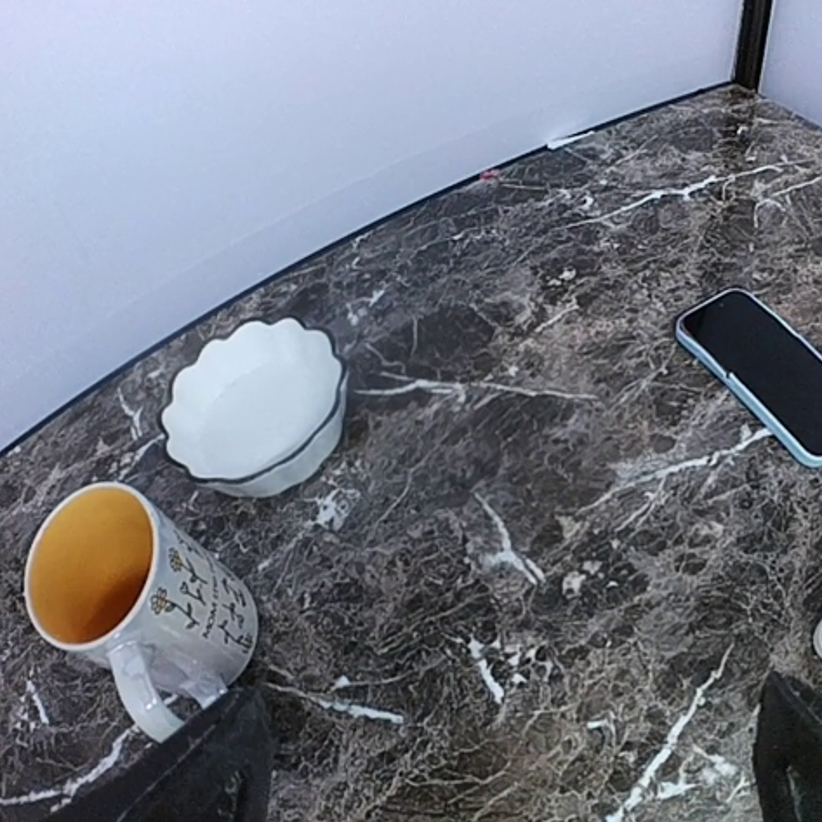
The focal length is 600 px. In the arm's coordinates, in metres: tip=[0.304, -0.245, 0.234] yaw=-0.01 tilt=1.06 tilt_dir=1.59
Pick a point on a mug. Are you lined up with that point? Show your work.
Mug: pixel (122, 591)
Where the gripper would land if lowered straight down: (540, 773)
Offset right in the image ≈ -0.228 m
Offset up in the image ≈ 0.075 m
Image right, in the arm's axes = (cos(yaw), sin(yaw)) = (cos(-0.01), sin(-0.01)) = (1.000, -0.010)
Image up, in the arm's axes = (-sin(yaw), cos(yaw)) = (0.010, 1.000)
Move = offset right × image right + offset up × image up = -0.228 × (1.000, -0.010) + 0.075 × (0.010, 1.000) = (-0.227, 0.077) m
Goal = tip + move = (0.304, -0.245) + (-0.227, 0.077) = (0.077, -0.168) m
Length of the move = √((-0.227)² + 0.077²) = 0.240 m
Lined up (within 0.02 m)? 0.240 ≥ 0.02, so no
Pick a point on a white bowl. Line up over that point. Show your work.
White bowl: pixel (254, 416)
Where the gripper would land if lowered straight down: (540, 773)
Offset right in the image ≈ -0.196 m
Offset up in the image ≈ 0.230 m
Image right, in the arm's axes = (cos(yaw), sin(yaw)) = (cos(-0.01), sin(-0.01)) = (1.000, -0.010)
Image up, in the arm's axes = (-sin(yaw), cos(yaw)) = (0.010, 1.000)
Move = offset right × image right + offset up × image up = -0.196 × (1.000, -0.010) + 0.230 × (0.010, 1.000) = (-0.194, 0.232) m
Goal = tip + move = (0.304, -0.245) + (-0.194, 0.232) = (0.110, -0.013) m
Length of the move = √((-0.194)² + 0.232²) = 0.302 m
Lined up already (within 0.02 m)? 0.302 ≥ 0.02, so no
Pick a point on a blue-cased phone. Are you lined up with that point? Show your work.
Blue-cased phone: pixel (760, 357)
Where the gripper would land if lowered straight down: (540, 773)
Offset right in the image ≈ 0.168 m
Offset up in the image ≈ 0.256 m
Image right, in the arm's axes = (cos(yaw), sin(yaw)) = (cos(-0.01), sin(-0.01)) = (1.000, -0.010)
Image up, in the arm's axes = (-sin(yaw), cos(yaw)) = (0.010, 1.000)
Move = offset right × image right + offset up × image up = 0.168 × (1.000, -0.010) + 0.256 × (0.010, 1.000) = (0.171, 0.254) m
Goal = tip + move = (0.304, -0.245) + (0.171, 0.254) = (0.475, 0.009) m
Length of the move = √(0.171² + 0.254²) = 0.306 m
Lined up (within 0.02 m)? 0.306 ≥ 0.02, so no
